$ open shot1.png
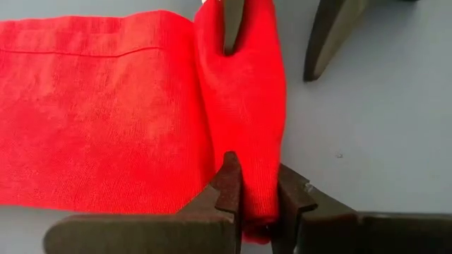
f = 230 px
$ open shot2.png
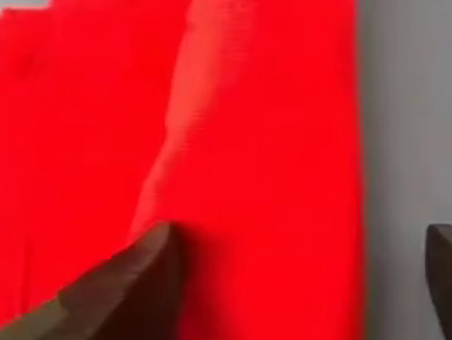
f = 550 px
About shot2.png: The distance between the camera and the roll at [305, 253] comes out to 11 cm.
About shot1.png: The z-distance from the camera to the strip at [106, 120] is 12 cm.
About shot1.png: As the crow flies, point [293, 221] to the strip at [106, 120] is 11 cm.
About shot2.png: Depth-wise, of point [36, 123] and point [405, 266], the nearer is point [405, 266].
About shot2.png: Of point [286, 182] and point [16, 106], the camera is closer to point [286, 182].
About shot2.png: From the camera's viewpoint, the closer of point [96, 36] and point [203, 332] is point [203, 332].
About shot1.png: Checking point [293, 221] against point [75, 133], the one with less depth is point [293, 221].
